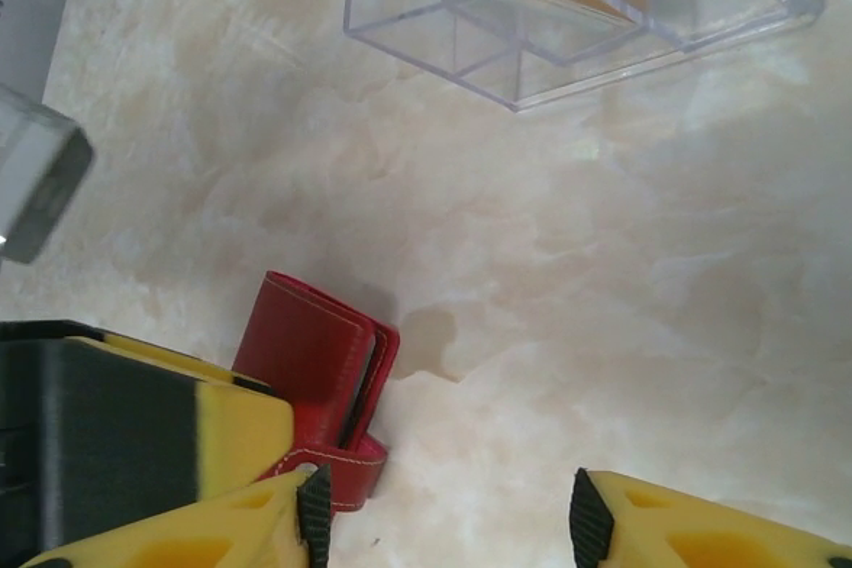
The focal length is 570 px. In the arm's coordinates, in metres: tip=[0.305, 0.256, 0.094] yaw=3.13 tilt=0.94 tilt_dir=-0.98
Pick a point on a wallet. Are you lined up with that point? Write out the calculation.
Wallet: pixel (322, 354)
Going straight down, the gripper lands at: (633, 476)
Offset right in the image ≈ -0.103 m
Offset up in the image ≈ 0.042 m
Image right, in the arm's axes = (cos(yaw), sin(yaw)) = (cos(3.13), sin(3.13)) = (-1.000, 0.012)
Image up, in the arm's axes = (-sin(yaw), cos(yaw)) = (-0.012, -1.000)
Move = offset right × image right + offset up × image up = -0.103 × (-1.000, 0.012) + 0.042 × (-0.012, -1.000) = (0.102, -0.043) m
Target = tip + move = (0.305, 0.256) + (0.102, -0.043) = (0.407, 0.213) m
Distance to move = √(0.102² + (-0.043)²) = 0.111 m
Lined up (within 0.02 m)? 0.111 ≥ 0.02, so no
